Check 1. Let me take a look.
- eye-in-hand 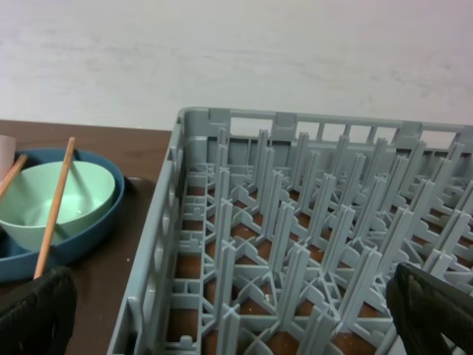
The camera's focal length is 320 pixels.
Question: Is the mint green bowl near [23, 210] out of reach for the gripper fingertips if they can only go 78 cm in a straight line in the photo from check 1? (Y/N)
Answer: N.

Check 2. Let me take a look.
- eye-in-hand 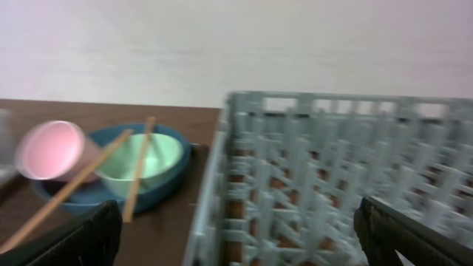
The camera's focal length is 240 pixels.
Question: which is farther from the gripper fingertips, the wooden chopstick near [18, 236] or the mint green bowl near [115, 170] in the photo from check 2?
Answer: mint green bowl

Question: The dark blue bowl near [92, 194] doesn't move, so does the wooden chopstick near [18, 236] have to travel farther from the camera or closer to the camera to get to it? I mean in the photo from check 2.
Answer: farther

